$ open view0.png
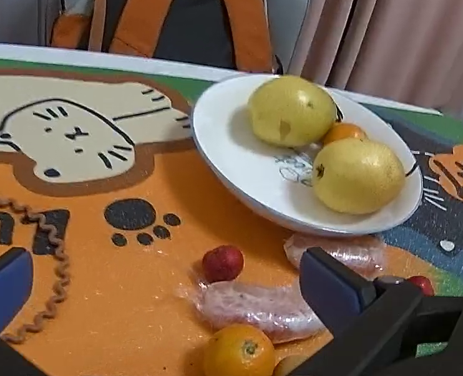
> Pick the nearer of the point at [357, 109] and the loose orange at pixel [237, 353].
The loose orange at pixel [237, 353] is closest.
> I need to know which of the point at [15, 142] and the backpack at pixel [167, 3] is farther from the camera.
The backpack at pixel [167, 3].
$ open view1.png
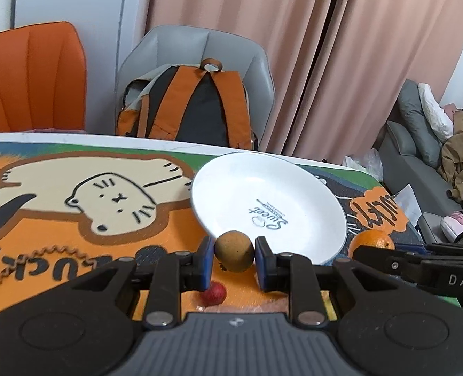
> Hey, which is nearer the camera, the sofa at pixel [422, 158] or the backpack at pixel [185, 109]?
The closer one is the backpack.
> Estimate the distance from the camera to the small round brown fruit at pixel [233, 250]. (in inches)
Close to 5.0 in.
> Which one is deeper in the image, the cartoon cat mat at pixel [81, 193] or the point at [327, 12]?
The point at [327, 12], by depth.
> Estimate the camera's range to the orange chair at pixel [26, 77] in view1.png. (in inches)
The orange chair at pixel [26, 77] in view1.png sits about 25.2 in away.
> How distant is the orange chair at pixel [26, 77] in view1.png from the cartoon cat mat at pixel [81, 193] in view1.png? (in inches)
Roughly 29.1 in in a straight line.
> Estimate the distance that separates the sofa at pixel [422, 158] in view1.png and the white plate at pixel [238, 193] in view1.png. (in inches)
It comes to 77.1 in.
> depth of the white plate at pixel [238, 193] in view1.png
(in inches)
I'd estimate 14.4 in.
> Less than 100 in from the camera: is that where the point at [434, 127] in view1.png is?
yep
